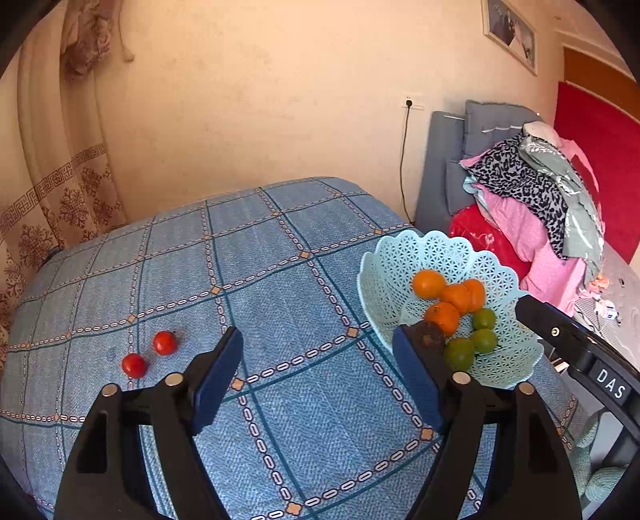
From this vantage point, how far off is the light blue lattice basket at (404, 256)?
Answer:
288 mm
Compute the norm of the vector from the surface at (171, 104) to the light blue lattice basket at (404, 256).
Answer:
1044 mm
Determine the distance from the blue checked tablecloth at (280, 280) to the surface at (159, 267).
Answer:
193 mm
